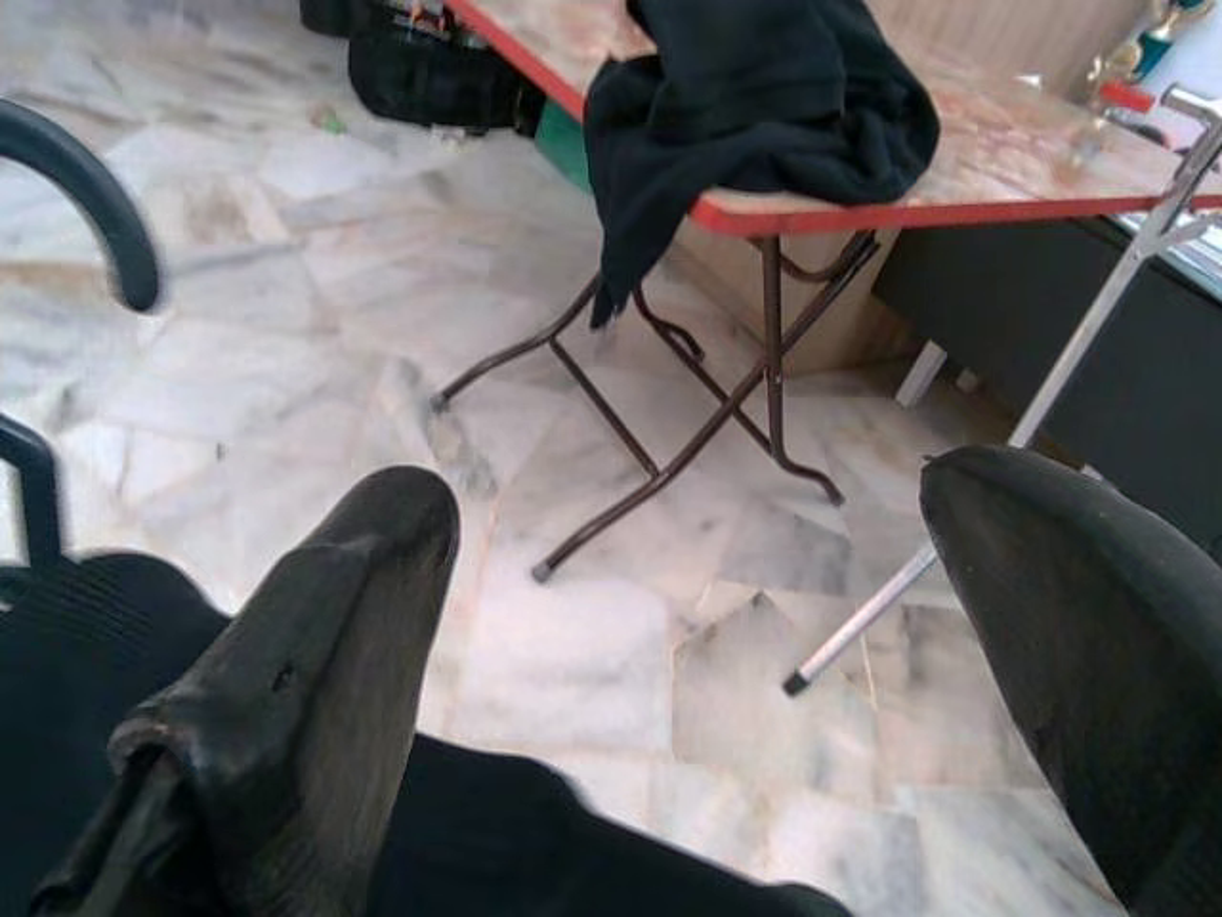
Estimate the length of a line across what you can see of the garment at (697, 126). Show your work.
Physical size: about 26.0 cm
Edge pixels: (590, 173), (887, 46)
Size in pixels = sqrt((887 - 590)^2 + (173 - 46)^2) = 323 px
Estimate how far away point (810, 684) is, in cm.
107.1
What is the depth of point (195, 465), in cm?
113.4
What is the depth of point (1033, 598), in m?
0.081
